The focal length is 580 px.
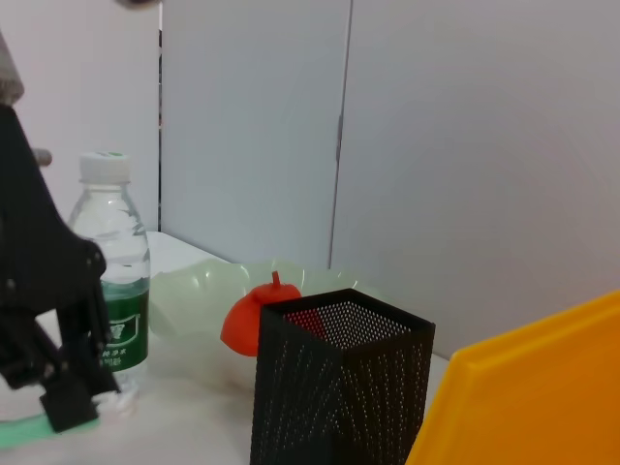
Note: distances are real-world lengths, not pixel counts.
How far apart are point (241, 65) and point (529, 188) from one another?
414 millimetres

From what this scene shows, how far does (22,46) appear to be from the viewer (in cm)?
76.4

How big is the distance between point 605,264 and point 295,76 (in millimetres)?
385

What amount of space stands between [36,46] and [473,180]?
60.2 cm

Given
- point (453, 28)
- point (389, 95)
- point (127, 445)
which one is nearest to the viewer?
point (127, 445)

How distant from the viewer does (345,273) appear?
1.923 ft

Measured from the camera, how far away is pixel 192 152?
2.790 ft

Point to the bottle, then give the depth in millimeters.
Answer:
[114,290], 403 millimeters

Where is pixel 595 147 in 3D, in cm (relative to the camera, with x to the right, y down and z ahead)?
(20.2, -6.3, 42.9)

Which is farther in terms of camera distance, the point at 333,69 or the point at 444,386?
the point at 333,69

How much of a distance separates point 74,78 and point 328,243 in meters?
0.443

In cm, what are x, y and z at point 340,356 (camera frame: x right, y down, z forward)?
(1.1, 5.8, 28.1)

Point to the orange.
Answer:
(254, 315)

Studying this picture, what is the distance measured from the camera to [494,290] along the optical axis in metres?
0.502

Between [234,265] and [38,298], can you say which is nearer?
[38,298]

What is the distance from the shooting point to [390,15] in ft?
1.818

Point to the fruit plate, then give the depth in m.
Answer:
(195, 290), 0.566 m

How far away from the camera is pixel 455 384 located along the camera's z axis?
257mm

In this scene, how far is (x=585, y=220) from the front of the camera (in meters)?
0.439

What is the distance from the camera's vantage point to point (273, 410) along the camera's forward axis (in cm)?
33.0

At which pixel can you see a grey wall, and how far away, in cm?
(436,146), 53.0 cm
